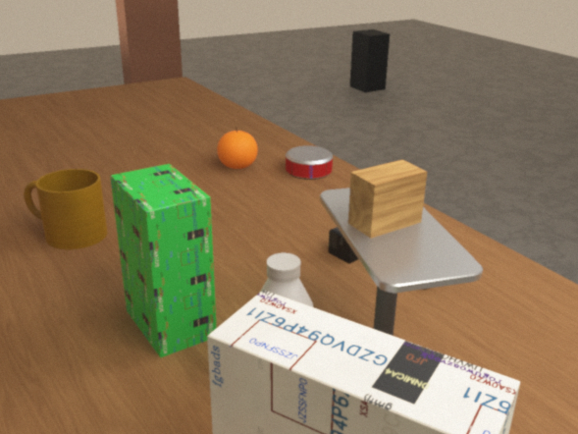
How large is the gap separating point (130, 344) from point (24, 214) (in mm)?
383

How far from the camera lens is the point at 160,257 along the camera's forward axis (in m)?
0.632

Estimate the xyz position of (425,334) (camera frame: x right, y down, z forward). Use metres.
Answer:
(0.157, 0.135, 0.719)

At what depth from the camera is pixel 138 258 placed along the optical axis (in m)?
0.662

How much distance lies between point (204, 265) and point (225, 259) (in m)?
0.201

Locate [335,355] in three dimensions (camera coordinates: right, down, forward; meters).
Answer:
(0.027, 0.080, 0.365)

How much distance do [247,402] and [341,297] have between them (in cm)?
41.1

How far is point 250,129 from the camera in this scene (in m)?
1.351

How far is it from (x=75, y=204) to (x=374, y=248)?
0.475 metres

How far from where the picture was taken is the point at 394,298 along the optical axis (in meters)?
0.615

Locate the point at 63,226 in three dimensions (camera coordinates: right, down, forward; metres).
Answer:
(-0.301, 0.012, 0.870)

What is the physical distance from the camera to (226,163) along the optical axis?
3.707 feet

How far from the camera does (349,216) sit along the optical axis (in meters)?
0.588

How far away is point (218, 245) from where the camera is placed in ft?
2.949

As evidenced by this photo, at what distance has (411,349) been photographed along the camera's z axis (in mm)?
370

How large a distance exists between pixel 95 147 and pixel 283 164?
1.196ft

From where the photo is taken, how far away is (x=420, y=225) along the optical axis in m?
0.591
